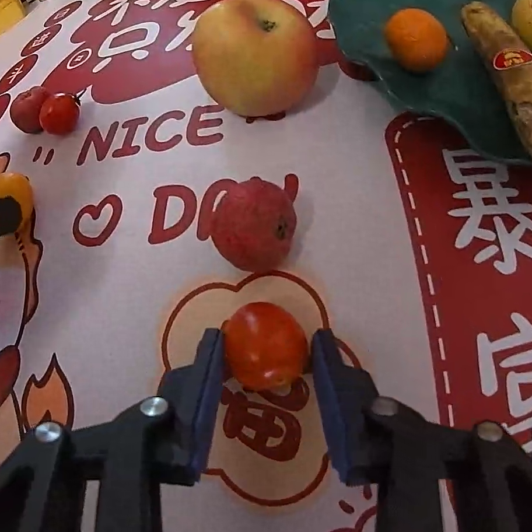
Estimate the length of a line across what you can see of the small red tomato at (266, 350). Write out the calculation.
Physical span ≈ 3.1 cm
Opposite edges: (261, 301), (272, 392)
Span in pixels = √((272 − 261)² + (392 − 301)²) = 92 px
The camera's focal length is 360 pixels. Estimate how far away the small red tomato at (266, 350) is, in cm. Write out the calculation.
Distance from the camera = focal length × physical span ÷ span in pixels = 360 × 3.1 ÷ 92 = 12.1 cm
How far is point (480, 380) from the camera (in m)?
0.113
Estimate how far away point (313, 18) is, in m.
0.230
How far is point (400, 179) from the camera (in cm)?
15.7
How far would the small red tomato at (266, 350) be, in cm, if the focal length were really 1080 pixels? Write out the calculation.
Distance from the camera = focal length × physical span ÷ span in pixels = 1080 × 3.1 ÷ 92 = 36.4 cm
